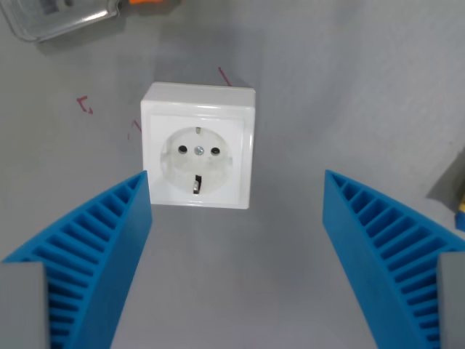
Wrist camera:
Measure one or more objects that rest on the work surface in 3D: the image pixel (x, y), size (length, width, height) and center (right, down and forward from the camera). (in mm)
1. white power socket: [197, 140]; [61, 60, 50]; [-19, -20, 263] mm

